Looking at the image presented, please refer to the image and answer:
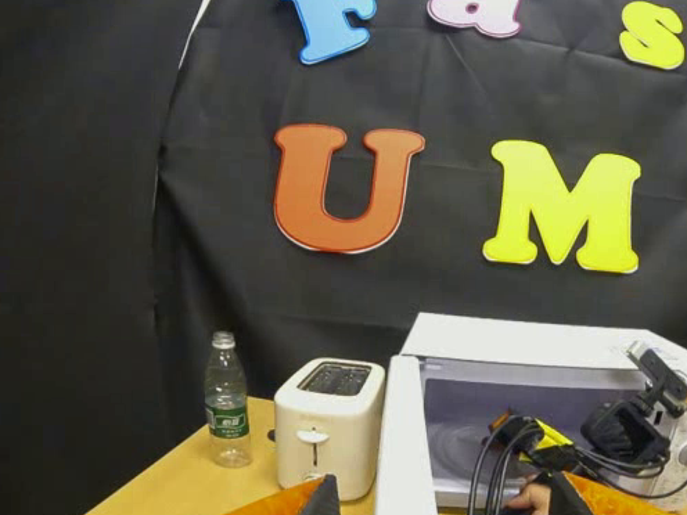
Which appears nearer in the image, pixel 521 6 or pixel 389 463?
pixel 389 463

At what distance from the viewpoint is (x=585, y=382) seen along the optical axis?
1.276 feet

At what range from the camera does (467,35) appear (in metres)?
0.856

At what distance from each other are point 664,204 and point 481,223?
1.367 ft

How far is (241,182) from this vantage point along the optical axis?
887mm

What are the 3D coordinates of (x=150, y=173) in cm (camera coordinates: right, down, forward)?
(-40.5, -19.5, 83.8)

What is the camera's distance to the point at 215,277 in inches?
34.82

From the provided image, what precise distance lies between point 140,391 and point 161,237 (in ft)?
1.177

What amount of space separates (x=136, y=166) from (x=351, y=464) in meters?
0.722

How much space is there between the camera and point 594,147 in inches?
31.80

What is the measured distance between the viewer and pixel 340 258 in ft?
2.847

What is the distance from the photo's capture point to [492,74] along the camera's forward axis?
33.43 inches

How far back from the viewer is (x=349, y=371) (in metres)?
0.609

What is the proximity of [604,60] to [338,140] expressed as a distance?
0.647m

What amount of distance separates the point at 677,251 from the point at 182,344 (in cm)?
108.4

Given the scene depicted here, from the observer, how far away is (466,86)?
2.817 feet

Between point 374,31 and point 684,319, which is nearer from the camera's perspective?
point 684,319

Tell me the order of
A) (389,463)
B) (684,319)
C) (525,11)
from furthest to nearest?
(525,11), (684,319), (389,463)

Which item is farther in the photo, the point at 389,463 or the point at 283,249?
the point at 283,249

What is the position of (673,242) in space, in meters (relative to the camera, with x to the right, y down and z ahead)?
(0.684, -0.048, 0.741)

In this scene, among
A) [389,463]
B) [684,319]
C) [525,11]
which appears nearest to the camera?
[389,463]

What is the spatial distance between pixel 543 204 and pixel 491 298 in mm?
245

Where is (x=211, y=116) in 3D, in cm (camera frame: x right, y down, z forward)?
(-29.8, -33.8, 88.6)
